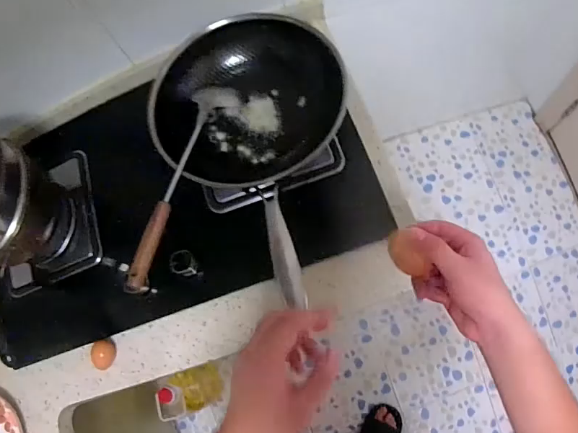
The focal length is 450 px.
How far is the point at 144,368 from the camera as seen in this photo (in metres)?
0.691

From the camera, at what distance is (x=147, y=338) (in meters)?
0.702

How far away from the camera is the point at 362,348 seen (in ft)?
4.575

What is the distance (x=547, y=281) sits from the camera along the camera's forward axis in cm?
138.0

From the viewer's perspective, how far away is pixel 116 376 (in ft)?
2.272

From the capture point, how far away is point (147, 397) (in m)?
1.145

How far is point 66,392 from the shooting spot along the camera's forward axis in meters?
0.701

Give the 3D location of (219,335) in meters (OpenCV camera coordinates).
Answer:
(-0.111, 0.188, 0.690)

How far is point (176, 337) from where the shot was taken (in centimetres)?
69.7

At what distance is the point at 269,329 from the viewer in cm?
38.8

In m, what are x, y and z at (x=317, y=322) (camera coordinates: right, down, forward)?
(0.025, 0.095, 0.394)

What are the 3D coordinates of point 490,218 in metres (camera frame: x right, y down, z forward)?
(0.709, -0.003, 1.461)
